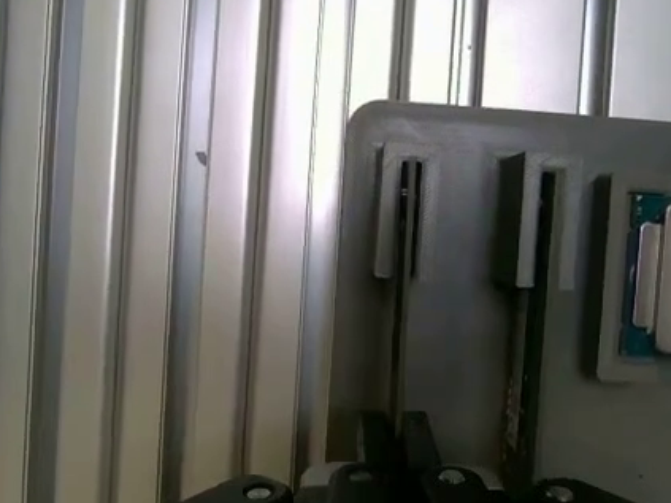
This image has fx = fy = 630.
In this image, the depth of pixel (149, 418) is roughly 190mm.
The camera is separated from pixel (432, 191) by 158mm.
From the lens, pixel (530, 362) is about 166mm away.
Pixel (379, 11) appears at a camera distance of 188mm.
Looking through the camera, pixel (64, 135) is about 189mm away.
